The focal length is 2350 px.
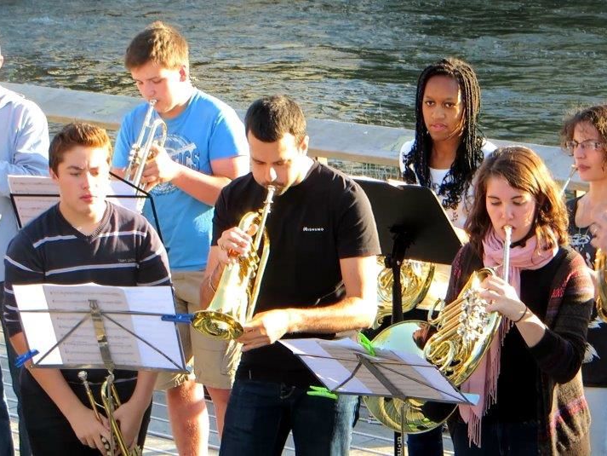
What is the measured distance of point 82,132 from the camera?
25.6 ft

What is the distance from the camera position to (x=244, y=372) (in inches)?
295

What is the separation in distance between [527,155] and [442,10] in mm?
30844

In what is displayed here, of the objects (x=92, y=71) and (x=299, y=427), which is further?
(x=92, y=71)

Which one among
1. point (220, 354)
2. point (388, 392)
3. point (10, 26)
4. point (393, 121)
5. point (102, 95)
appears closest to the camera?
point (388, 392)

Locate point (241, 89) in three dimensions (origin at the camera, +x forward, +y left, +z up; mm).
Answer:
(29466, 780, 1741)

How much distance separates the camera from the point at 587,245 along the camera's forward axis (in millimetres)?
8043

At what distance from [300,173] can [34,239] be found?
90 cm

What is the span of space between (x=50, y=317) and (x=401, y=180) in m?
2.86

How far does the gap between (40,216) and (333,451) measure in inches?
49.3

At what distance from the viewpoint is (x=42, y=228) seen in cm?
761

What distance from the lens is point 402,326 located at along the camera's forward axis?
7.73 m

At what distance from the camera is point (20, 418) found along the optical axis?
9.34m

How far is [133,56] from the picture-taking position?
9213 mm

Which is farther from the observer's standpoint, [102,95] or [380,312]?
[102,95]

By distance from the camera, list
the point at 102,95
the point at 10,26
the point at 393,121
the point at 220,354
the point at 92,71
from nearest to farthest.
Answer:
the point at 220,354, the point at 102,95, the point at 393,121, the point at 92,71, the point at 10,26

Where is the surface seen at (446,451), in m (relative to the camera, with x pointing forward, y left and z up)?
(10.12, -0.62, -0.96)

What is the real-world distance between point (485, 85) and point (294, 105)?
881 inches

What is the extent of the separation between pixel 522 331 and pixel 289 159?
1.07m

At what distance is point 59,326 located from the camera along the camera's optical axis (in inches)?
278

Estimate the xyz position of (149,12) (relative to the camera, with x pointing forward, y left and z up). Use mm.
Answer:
(39725, 2604, 3641)

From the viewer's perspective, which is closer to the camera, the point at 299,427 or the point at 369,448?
the point at 299,427

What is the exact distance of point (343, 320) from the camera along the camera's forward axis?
7.17 m
